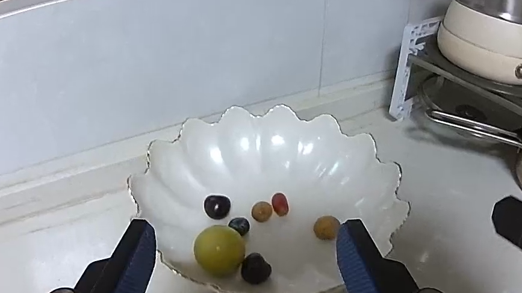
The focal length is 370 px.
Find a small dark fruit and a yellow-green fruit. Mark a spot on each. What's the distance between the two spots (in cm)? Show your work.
Small dark fruit: pixel (254, 269), depth ≈ 32.2 cm
Yellow-green fruit: pixel (218, 248), depth ≈ 31.9 cm
Offset across the image ≈ 4.0 cm
Depth offset = 32.2 - 31.9 = 0.3 cm
Straight-line distance = √(offset across the image² + depth offset²) = √(4.0² + 0.3²) = 4.0 cm
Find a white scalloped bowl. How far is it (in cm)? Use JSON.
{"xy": [244, 158], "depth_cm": 47.3}
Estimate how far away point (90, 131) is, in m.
0.42
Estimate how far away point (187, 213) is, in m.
0.41
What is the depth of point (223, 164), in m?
0.46
